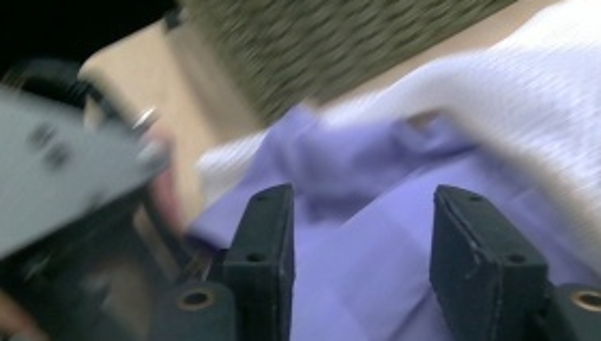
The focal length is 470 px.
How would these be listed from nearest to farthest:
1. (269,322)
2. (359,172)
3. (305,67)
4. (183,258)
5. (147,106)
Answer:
(269,322) → (183,258) → (359,172) → (305,67) → (147,106)

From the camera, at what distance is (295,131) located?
243 millimetres

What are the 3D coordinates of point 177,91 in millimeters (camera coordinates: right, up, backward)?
(-105, 68, -409)

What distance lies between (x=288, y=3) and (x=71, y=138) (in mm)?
191

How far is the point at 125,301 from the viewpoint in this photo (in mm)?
184

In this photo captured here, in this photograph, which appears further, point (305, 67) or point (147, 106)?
point (147, 106)

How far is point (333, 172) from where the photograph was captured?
223 millimetres

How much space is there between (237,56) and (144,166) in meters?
0.177

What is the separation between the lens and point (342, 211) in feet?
0.742

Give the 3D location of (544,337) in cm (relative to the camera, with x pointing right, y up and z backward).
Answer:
(3.6, -2.5, -6.6)

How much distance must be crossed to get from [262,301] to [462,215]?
46 millimetres

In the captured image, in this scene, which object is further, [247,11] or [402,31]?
[402,31]

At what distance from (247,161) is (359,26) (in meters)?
0.117

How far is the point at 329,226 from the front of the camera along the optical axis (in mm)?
225

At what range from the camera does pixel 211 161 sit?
11.60 inches

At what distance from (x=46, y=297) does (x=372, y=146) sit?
146 millimetres

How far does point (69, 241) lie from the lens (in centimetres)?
17.4

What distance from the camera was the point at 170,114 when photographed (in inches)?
15.19

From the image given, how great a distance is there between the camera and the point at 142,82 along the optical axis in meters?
0.440

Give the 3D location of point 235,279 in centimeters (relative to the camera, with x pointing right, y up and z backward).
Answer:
(-1.0, -1.6, -6.9)

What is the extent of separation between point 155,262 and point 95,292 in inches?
0.95

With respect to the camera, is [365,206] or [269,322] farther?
[365,206]

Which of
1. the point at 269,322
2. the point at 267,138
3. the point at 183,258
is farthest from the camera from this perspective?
the point at 267,138
